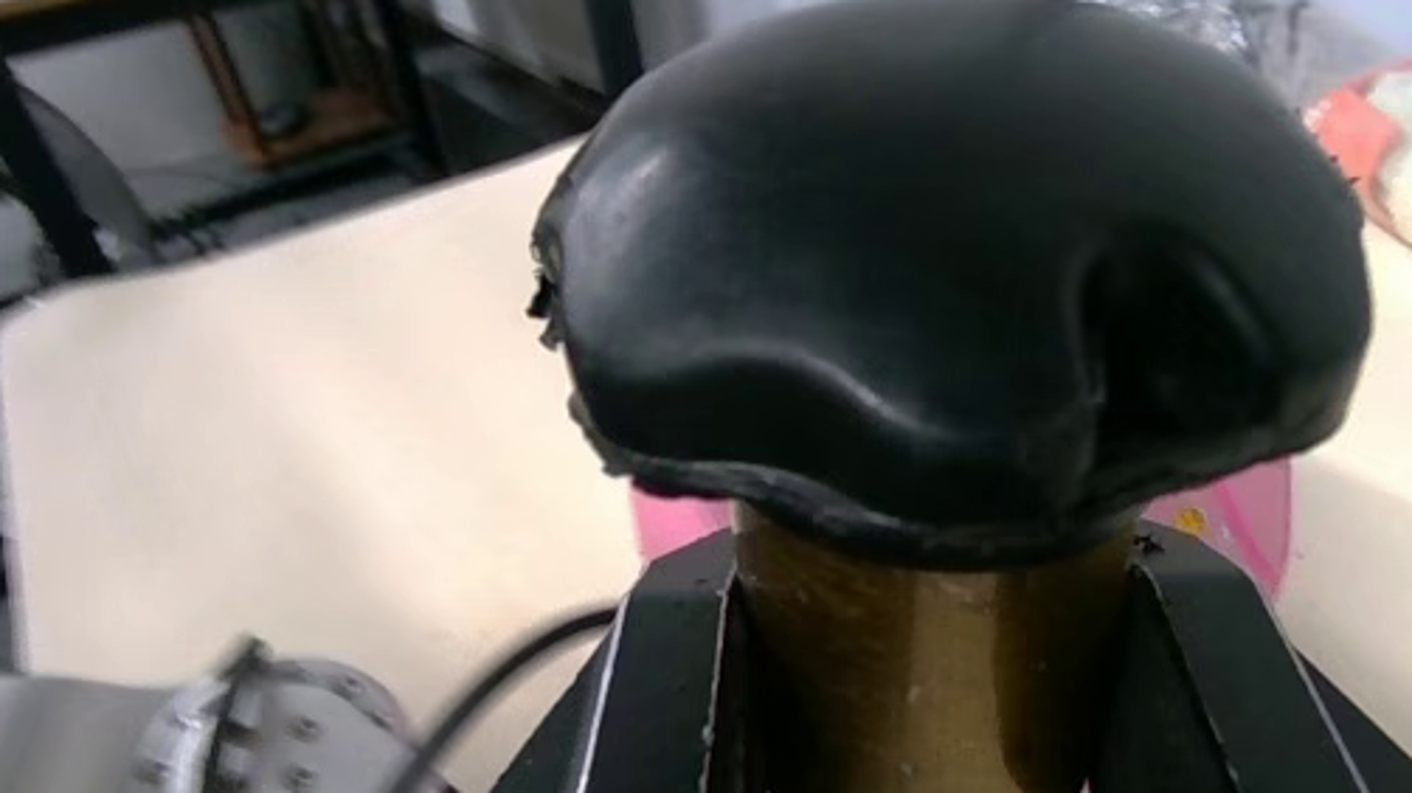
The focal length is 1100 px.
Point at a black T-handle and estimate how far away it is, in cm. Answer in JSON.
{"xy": [943, 279], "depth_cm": 5.7}
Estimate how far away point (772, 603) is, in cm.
7.4
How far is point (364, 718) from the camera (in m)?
0.256
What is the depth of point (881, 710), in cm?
7.3
